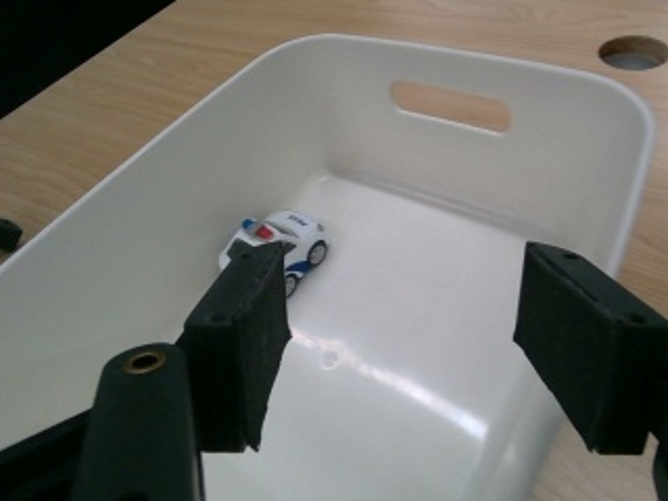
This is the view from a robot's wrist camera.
(1) From where this photo was taken, how far away is the car @ (301,241) (cm)? Reply in plain English.
Solution: About 25.6 cm.
(2) Depth ordering question: the spot at (76,322) in front of the spot at (44,449) relative to the camera?
Solution: no
(3) Tell me if the spot at (145,280) is beyond 10 cm from the camera.
Solution: yes
(4) I need to know which of the spot at (460,201) and the spot at (568,193) is farther from the camera. Reply in plain English.
Solution: The spot at (460,201) is more distant.
(5) How far is the spot at (508,207) from where the picture was taken (cm)? Reply in plain English.
Solution: The spot at (508,207) sits about 25.5 cm away.
(6) What's the depth of the spot at (472,385) in this frame (cm)? Reply in plain English.
Solution: Close to 20.8 cm.
(7) distance the spot at (472,385) and the car @ (301,241)
Report lengths in cm. Reply in plain English.
Solution: 11.7 cm
